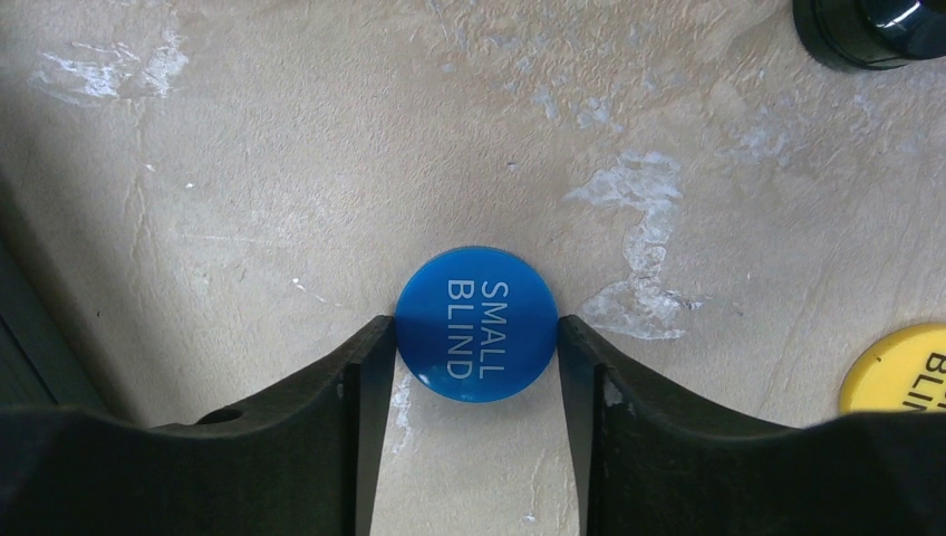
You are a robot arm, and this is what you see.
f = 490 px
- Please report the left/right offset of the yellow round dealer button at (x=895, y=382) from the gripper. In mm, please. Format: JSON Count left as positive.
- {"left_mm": -132}
